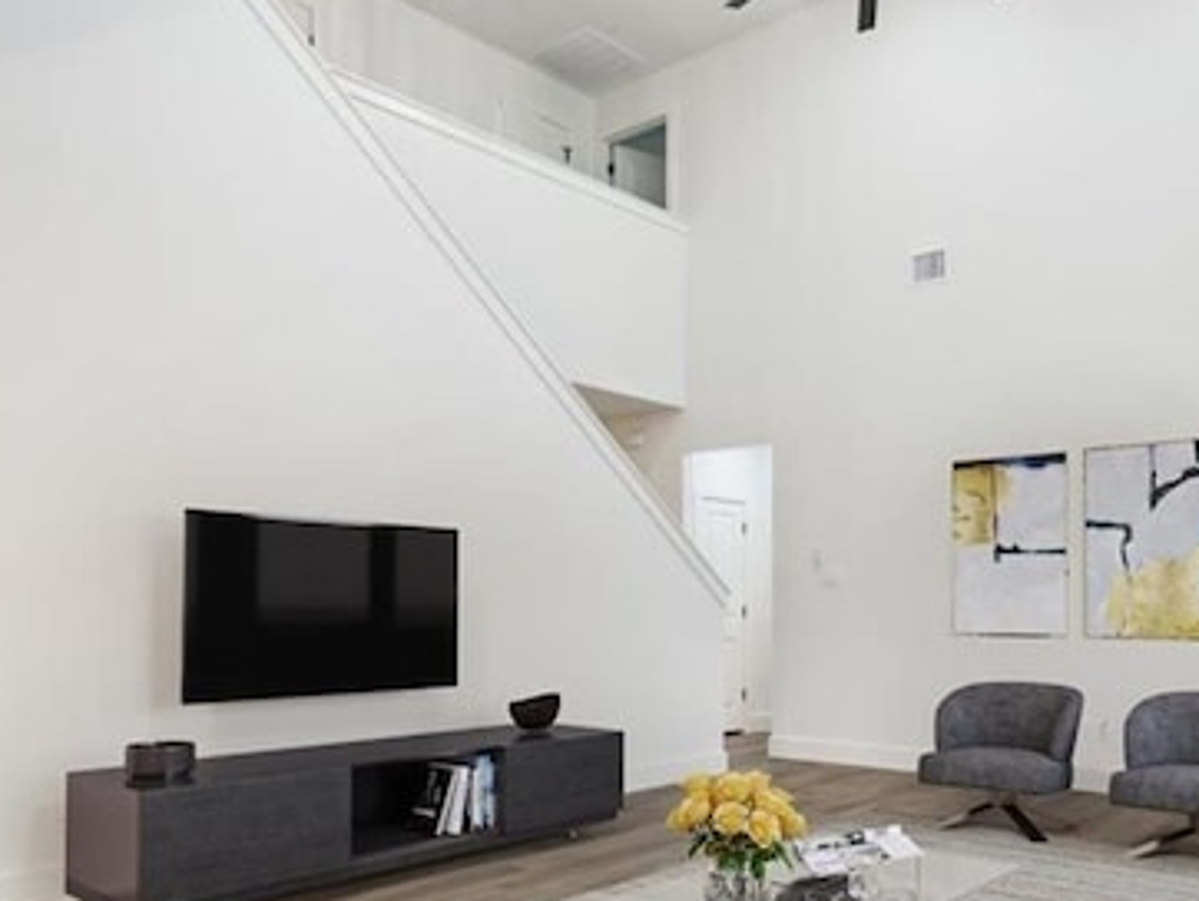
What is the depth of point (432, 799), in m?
4.691
